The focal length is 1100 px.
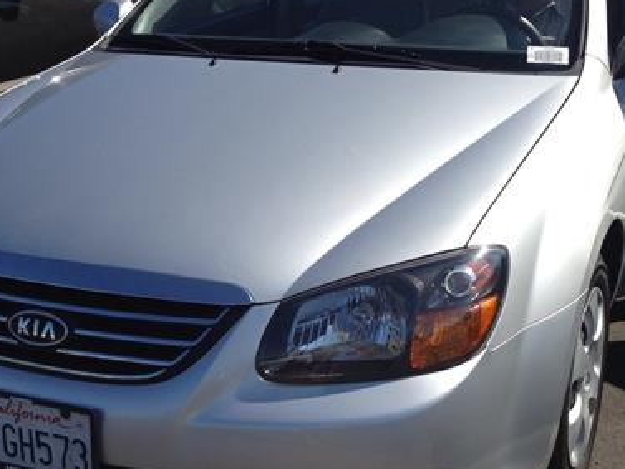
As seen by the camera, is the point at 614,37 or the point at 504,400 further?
the point at 614,37

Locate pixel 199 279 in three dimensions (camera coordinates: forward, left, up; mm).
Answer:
(2236, 227, -90)

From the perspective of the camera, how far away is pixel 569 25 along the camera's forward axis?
10.3 feet

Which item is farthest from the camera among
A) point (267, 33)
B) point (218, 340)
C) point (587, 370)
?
point (267, 33)

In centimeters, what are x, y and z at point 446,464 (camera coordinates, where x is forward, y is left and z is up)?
(222, -27, -46)

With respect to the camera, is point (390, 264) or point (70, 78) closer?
point (390, 264)

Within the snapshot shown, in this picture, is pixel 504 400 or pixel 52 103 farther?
pixel 52 103

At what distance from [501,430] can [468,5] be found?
1540mm

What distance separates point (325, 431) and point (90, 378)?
20.0 inches

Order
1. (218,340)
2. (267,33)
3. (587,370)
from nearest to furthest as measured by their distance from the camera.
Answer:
(218,340)
(587,370)
(267,33)

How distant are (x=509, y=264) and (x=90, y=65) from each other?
5.45 ft

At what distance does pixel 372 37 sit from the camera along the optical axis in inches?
131

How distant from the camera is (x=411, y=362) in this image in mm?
2199

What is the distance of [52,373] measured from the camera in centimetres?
232

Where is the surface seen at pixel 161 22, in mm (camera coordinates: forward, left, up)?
(3668, 500, 705)

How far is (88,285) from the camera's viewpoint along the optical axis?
2.29 meters

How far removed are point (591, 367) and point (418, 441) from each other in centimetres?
91

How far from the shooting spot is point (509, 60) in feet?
10.0

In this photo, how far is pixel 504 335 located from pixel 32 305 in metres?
0.99

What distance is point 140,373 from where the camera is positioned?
225 cm

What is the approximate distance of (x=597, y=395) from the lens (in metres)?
3.00

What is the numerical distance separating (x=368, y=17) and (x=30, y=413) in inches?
67.4

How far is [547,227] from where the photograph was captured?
7.99ft
